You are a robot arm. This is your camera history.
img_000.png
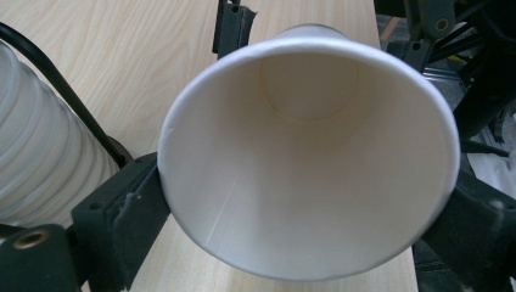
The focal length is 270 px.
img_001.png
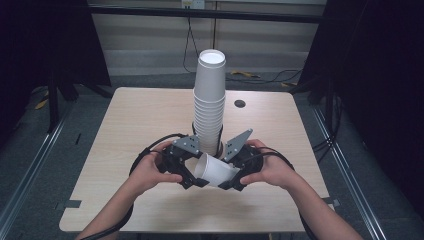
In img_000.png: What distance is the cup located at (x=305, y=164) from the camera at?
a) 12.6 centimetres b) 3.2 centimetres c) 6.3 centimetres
a) 12.6 centimetres
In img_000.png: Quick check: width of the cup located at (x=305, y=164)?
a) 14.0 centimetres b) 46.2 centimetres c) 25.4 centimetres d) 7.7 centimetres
d) 7.7 centimetres
